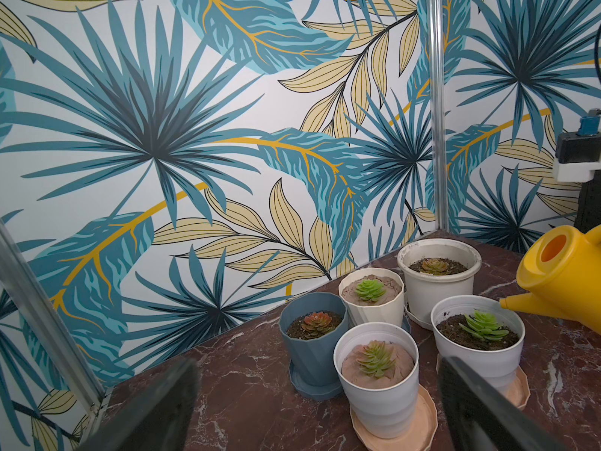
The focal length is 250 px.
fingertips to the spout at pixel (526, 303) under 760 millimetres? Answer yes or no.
Yes
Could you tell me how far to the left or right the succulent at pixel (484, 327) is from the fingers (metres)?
right: 0.265
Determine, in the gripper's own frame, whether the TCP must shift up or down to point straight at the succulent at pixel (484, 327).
down
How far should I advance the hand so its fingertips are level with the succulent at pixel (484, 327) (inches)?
8.9
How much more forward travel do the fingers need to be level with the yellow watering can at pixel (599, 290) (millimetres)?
166
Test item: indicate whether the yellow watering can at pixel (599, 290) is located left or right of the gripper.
right
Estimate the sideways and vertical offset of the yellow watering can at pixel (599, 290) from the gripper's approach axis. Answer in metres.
right: 0.327, then down: 0.108
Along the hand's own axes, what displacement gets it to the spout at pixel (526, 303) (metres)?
right: 0.309, then down: 0.177, then forward: 0.221
